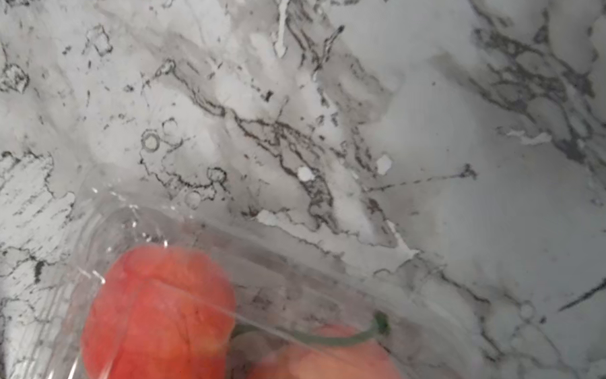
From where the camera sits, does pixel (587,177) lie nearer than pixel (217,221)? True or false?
false
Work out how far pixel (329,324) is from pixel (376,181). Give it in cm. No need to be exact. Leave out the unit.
4
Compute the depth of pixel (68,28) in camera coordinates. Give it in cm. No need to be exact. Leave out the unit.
13
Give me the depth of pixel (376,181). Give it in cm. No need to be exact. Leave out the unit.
16
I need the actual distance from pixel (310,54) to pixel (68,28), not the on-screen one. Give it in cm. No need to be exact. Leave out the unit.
8
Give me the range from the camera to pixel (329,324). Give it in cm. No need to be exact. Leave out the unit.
15
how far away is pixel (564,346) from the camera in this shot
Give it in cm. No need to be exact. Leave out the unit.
17
